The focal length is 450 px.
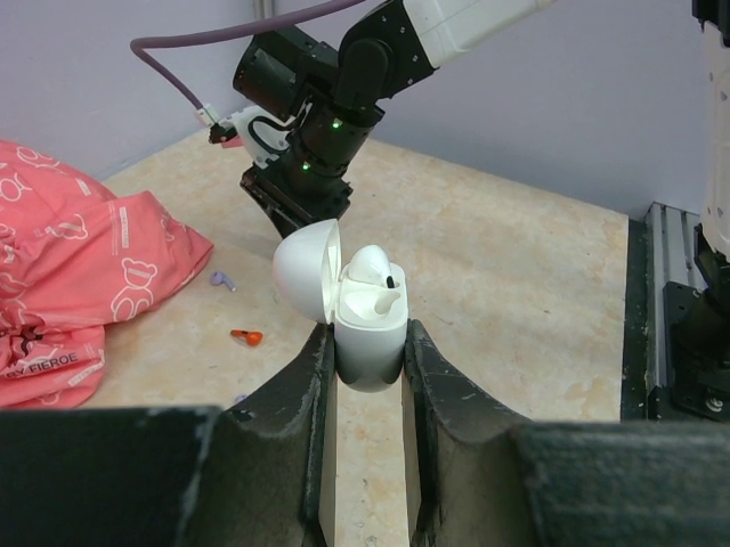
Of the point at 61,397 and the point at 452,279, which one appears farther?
the point at 452,279

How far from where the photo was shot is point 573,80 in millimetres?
655

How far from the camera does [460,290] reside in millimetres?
524

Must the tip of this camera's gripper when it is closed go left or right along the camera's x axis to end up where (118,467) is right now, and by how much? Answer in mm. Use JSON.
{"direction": "left", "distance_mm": 19}

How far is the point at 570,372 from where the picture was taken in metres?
0.45

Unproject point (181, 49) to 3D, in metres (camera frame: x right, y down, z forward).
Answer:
(-0.293, -0.348, 0.684)

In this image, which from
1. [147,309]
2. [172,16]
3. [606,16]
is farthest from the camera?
[172,16]

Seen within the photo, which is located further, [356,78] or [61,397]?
[61,397]

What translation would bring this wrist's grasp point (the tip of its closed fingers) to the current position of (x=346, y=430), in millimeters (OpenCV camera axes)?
(-22, 114, 231)

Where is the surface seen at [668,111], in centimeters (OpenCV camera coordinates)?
(42.4, -23.2, 62.6)

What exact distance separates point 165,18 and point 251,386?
1.839 ft

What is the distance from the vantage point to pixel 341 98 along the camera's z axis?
0.35m

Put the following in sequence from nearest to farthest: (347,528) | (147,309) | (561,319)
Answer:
(347,528) < (147,309) < (561,319)

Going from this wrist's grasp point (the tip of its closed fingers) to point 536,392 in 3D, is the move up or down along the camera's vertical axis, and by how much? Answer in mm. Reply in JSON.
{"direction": "down", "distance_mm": 95}

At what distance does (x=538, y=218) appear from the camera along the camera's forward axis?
651 millimetres

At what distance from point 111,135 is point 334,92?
440 mm

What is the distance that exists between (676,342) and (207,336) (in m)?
0.49

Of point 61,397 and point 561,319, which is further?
point 561,319

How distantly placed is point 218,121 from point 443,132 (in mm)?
455

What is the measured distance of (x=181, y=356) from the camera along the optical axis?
0.42m

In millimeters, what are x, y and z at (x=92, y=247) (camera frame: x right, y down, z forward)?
(-262, -25, 417)

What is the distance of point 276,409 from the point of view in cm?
7.9

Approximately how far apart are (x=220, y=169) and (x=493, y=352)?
18.94 inches

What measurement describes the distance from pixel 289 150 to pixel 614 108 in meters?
0.51

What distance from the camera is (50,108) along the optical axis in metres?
0.54

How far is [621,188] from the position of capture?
2.346ft

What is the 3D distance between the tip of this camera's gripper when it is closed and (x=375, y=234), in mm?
445
